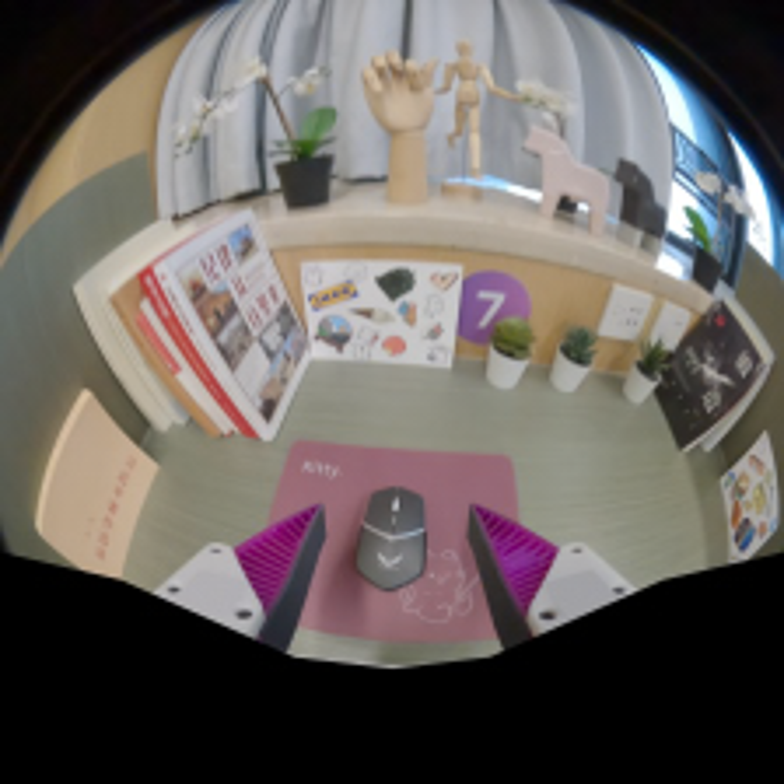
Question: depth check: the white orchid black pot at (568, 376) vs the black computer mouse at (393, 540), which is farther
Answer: The white orchid black pot.

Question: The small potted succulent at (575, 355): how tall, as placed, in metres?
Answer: Around 0.095 metres.

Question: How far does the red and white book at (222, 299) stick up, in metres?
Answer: Around 0.234 metres.

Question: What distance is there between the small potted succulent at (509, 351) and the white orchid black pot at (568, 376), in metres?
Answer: Around 0.101 metres.

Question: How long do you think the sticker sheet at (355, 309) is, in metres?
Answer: Around 0.208 metres.

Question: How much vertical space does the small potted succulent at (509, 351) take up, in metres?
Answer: Around 0.093 metres.

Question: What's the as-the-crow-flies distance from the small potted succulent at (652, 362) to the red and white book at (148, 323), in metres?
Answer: Around 0.671 metres.

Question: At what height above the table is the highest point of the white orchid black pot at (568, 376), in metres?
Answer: Around 0.053 metres.

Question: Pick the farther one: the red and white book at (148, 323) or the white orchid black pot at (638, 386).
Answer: The white orchid black pot.

